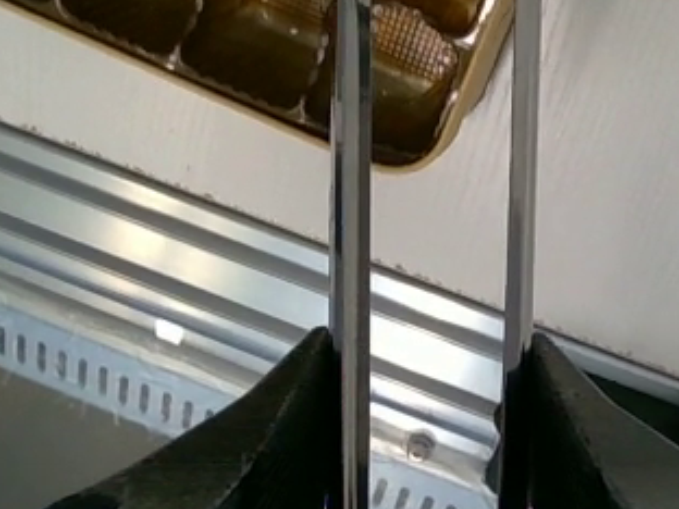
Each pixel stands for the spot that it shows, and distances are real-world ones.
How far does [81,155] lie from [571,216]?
205 millimetres

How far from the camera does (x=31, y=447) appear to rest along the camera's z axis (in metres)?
0.461

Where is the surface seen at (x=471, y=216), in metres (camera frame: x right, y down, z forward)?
(0.051, -0.014, 0.321)

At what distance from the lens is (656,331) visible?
12.43 inches

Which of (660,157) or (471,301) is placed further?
(471,301)

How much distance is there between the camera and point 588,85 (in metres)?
0.284

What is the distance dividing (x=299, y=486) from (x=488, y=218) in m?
0.231

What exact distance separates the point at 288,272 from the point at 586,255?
0.404 ft

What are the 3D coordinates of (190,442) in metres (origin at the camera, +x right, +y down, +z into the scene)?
(-0.016, 0.020, 0.095)

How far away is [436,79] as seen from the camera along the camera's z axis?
275 millimetres

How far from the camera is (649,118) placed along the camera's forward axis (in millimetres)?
282

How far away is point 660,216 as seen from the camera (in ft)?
0.969

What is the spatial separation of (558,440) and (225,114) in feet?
0.863

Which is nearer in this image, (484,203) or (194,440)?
(194,440)

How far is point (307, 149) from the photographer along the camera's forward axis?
0.332 m

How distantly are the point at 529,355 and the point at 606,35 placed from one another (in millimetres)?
183

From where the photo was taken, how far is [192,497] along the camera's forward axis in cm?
7.7

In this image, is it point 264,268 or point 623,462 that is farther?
point 264,268

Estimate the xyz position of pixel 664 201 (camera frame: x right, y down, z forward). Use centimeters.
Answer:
(11.6, -1.9, 29.2)

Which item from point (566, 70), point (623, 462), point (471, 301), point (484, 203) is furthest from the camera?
point (471, 301)

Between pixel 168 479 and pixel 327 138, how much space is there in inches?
7.65

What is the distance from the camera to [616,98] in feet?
0.927

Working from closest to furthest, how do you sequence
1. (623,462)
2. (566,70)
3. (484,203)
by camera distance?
1. (623,462)
2. (566,70)
3. (484,203)
